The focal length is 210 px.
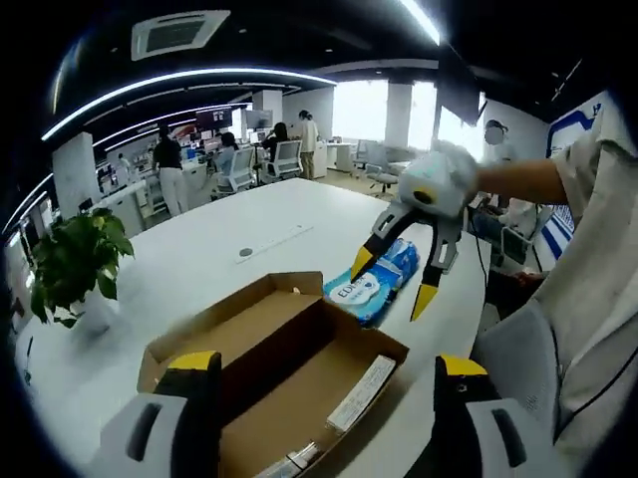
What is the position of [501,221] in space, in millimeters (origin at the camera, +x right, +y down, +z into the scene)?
(1411, -312, 1266)

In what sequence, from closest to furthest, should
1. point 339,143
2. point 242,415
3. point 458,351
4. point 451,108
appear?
1. point 242,415
2. point 458,351
3. point 451,108
4. point 339,143

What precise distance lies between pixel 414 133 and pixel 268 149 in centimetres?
297.1

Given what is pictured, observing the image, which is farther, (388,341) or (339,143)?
(339,143)

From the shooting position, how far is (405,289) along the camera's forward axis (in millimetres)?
465

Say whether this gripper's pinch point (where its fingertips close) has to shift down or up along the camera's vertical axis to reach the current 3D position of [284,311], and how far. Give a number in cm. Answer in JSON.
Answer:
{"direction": "down", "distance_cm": 2.9}

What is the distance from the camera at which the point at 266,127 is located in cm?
302.9

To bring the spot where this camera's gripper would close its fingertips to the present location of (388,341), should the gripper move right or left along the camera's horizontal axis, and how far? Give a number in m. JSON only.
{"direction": "right", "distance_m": 0.081}

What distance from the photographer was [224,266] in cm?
51.3

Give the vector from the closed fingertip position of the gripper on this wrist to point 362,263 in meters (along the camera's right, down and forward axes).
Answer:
(0.045, -0.046, 0.141)

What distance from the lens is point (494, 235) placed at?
1.351 m

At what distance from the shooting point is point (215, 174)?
2385 millimetres

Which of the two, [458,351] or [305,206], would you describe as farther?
[305,206]

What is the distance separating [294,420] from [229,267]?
40.9 cm

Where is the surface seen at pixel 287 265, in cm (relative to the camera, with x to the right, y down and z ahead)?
(-10.5, 1.5, 52.6)

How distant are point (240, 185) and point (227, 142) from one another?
2.088ft

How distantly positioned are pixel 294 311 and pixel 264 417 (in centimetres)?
17.1

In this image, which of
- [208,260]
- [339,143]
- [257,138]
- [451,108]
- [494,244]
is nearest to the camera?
[208,260]

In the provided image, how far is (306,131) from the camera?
9.516ft

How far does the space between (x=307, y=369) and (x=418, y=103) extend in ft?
16.046

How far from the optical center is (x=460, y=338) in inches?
13.50

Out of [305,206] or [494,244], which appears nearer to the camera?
[305,206]

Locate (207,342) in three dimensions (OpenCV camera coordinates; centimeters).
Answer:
(-20.4, 13.9, 29.2)

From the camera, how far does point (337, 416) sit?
190mm

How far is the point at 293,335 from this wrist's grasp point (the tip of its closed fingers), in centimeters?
18.6

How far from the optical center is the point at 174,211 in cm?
210.7

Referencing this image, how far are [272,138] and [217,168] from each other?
933 mm
